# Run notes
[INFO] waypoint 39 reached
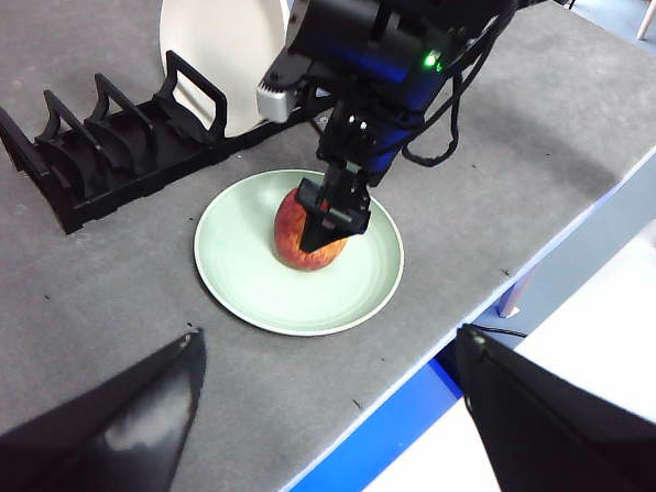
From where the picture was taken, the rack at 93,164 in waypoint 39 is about 511 mm away.
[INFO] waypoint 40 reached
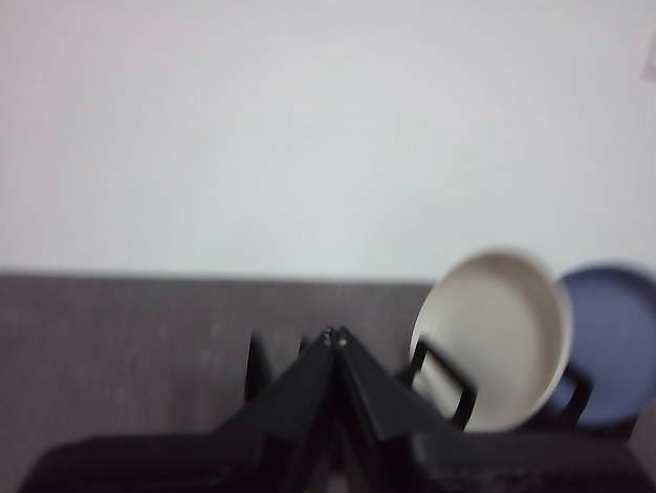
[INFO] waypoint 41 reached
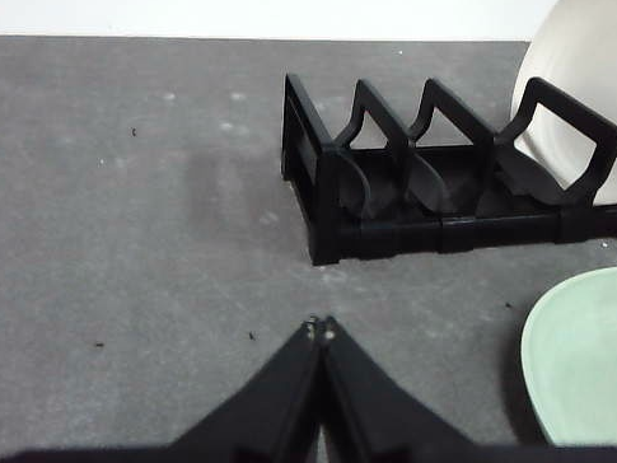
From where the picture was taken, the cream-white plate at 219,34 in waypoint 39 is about 556 mm away.
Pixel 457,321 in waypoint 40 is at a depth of 537 mm.
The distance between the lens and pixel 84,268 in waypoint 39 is 460 mm.
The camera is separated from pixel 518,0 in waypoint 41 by 751 mm.
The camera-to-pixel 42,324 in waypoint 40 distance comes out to 600 mm.
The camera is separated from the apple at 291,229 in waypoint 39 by 442 mm.
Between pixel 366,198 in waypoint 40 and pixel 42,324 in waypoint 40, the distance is 513 mm.
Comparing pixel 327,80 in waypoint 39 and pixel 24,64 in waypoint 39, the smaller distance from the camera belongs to pixel 327,80 in waypoint 39.
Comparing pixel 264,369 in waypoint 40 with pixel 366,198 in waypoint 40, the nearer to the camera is pixel 264,369 in waypoint 40.
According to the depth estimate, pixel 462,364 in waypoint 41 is 287 mm from the camera.
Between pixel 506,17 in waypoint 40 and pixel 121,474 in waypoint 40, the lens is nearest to pixel 121,474 in waypoint 40.
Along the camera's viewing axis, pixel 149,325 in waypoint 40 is 633 mm out.
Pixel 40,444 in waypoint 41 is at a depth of 237 mm.
